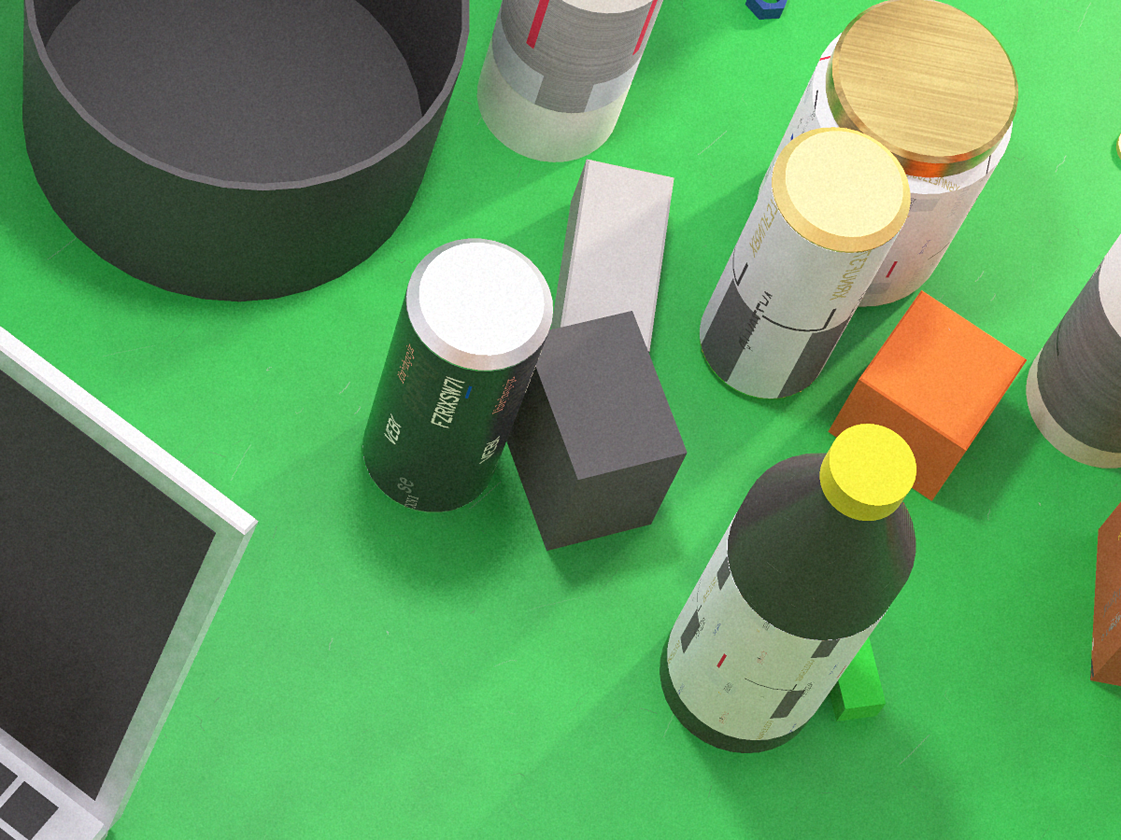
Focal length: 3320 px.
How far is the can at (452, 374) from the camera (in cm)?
122.4
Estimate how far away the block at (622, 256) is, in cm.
134.1
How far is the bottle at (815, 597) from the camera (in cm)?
117.0
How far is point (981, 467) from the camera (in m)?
1.344
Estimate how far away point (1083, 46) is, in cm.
144.2
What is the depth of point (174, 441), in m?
1.285
